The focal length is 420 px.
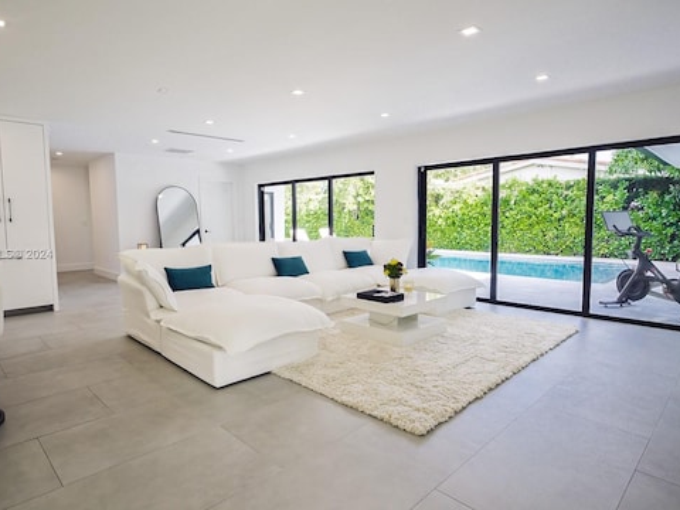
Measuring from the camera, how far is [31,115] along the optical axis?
17.0 ft

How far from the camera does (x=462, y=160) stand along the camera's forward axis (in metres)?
6.27

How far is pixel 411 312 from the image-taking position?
3947 mm

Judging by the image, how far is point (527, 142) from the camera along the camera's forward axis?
560 centimetres

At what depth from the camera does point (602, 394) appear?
3.00 meters

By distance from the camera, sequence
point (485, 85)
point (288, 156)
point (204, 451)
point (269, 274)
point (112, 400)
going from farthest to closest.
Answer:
point (288, 156)
point (269, 274)
point (485, 85)
point (112, 400)
point (204, 451)

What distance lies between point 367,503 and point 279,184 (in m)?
8.21

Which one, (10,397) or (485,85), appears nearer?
(10,397)

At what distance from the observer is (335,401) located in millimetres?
2821

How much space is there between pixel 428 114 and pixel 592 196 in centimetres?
224

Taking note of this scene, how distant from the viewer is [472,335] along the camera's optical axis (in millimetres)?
4309

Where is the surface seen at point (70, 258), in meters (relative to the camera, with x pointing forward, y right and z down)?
(9.63, -6.38, 0.08)

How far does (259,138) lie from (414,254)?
3172mm

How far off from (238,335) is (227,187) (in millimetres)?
7506

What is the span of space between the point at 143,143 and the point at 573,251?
6875mm

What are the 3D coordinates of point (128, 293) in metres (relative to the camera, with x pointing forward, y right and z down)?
(4.17, -2.16, 0.40)

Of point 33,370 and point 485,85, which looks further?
point 485,85

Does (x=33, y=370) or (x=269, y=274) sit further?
(x=269, y=274)

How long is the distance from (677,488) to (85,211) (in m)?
11.1

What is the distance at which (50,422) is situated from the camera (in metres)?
2.52

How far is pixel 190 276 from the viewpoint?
14.5 ft

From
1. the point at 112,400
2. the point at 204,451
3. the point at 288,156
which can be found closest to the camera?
the point at 204,451

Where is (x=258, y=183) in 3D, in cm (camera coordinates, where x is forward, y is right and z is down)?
(968, -191, -167)
